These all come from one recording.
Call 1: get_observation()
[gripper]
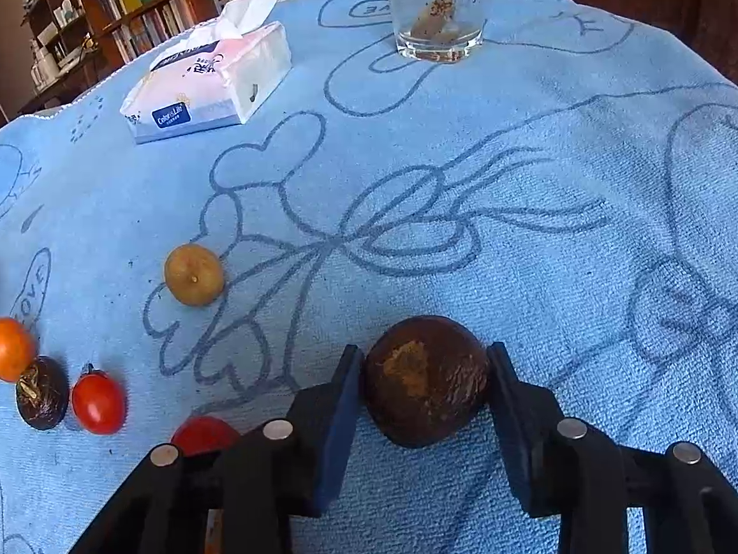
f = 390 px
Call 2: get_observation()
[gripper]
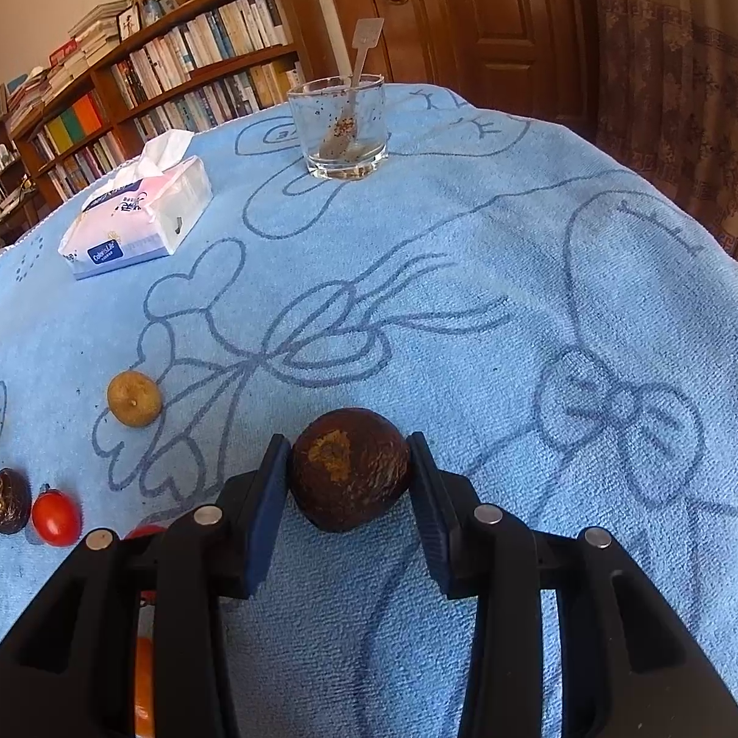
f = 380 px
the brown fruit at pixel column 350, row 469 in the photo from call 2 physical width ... 1.5 inches
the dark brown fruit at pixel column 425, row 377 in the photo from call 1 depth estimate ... 4.0 inches
